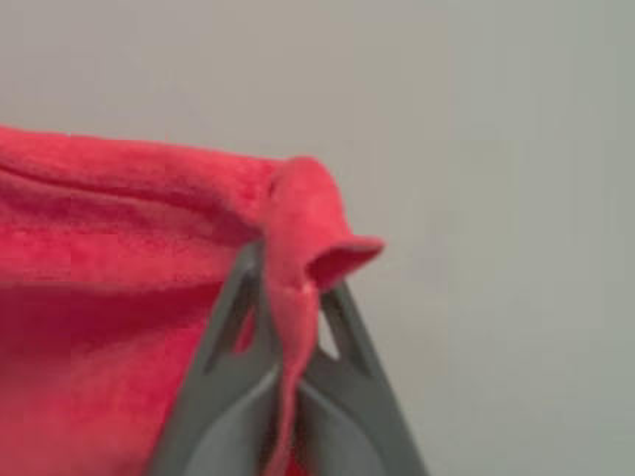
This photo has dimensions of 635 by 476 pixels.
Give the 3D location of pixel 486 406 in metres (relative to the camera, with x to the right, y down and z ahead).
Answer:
(0.065, 0.065, 0.292)

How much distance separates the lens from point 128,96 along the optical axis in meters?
0.255

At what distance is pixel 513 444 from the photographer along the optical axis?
299mm

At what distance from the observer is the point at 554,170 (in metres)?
0.237

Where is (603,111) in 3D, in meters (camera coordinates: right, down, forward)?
(0.086, -0.038, 0.224)

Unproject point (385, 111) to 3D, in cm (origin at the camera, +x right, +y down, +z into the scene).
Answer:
(2.2, -4.2, 23.8)

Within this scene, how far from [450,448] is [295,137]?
147 mm

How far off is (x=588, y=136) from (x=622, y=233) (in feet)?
0.119

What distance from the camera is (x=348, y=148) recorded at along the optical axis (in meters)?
0.248

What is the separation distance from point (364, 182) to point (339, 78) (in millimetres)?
38

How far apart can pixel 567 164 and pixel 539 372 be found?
0.279 ft

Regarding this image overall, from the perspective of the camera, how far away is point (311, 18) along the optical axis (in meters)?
0.227

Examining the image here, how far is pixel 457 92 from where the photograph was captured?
23.0cm

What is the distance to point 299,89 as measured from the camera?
0.787ft

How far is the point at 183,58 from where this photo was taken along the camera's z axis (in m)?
0.243

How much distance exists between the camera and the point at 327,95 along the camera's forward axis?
0.784 ft

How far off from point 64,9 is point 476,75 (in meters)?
0.142
